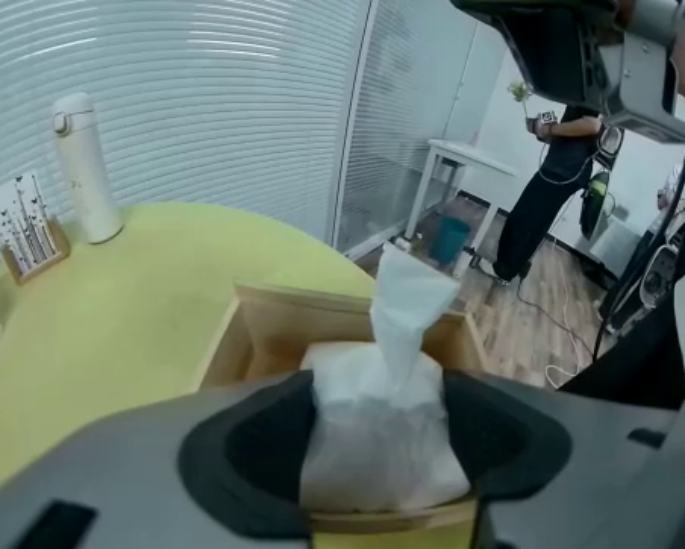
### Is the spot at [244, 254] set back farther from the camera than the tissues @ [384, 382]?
yes

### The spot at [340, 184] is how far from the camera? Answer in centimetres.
83.6

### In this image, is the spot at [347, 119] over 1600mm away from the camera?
no

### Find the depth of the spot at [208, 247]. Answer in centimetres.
26.5

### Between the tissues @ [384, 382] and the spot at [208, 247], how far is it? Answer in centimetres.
26.6

